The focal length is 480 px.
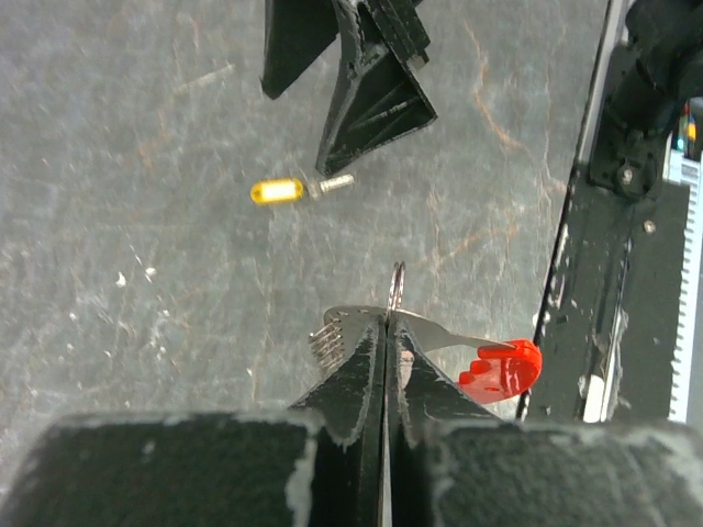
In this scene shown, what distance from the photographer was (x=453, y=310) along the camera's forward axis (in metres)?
0.401

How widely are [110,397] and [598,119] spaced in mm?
522

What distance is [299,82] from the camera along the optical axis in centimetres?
50.6

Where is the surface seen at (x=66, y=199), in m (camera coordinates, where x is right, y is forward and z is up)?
(-0.261, 0.458, 0.059)

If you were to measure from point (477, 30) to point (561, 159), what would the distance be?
0.191 meters

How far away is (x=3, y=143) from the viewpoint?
48.6 cm

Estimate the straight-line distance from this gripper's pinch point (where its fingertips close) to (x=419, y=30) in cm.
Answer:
19.7

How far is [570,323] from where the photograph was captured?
391mm

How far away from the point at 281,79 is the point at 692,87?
1.110 ft

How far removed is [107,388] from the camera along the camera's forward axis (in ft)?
1.273

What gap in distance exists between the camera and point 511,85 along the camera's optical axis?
19.61 inches

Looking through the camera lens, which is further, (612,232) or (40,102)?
(40,102)

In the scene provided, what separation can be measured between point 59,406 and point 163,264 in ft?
0.438

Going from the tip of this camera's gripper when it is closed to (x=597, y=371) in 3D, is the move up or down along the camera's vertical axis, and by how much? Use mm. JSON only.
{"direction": "down", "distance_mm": 70}

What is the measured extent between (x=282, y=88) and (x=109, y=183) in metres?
0.216

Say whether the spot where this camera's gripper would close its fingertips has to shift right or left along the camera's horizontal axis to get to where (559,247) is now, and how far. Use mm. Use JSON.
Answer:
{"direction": "right", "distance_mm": 180}

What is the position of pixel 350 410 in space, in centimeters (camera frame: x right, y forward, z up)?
(0.0, 7.9, -2.4)

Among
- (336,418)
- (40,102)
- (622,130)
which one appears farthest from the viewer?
(40,102)

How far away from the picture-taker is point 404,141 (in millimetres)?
472

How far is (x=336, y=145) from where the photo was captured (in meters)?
0.284

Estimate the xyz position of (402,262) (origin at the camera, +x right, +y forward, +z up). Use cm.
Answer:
(4.6, 41.8, 0.0)

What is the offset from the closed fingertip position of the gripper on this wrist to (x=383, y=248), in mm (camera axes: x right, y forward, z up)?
(19, 277, 32)

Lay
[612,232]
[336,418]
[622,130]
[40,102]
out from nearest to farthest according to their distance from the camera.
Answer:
[336,418]
[612,232]
[622,130]
[40,102]

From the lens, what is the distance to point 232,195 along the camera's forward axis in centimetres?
45.3

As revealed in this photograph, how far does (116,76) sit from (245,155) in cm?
17.4
